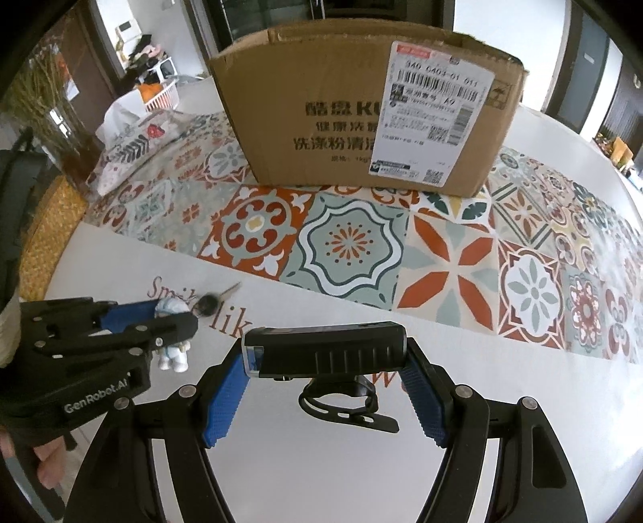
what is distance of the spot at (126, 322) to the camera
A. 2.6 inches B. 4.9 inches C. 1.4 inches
B.
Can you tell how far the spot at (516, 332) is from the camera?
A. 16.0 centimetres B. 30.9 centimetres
A.
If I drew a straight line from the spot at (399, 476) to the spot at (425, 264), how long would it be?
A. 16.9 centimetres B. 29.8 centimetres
A.
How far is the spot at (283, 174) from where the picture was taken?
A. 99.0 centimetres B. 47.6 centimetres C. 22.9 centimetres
C.
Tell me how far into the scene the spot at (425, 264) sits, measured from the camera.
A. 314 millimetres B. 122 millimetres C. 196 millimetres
C.
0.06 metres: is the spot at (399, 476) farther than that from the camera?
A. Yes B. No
A.
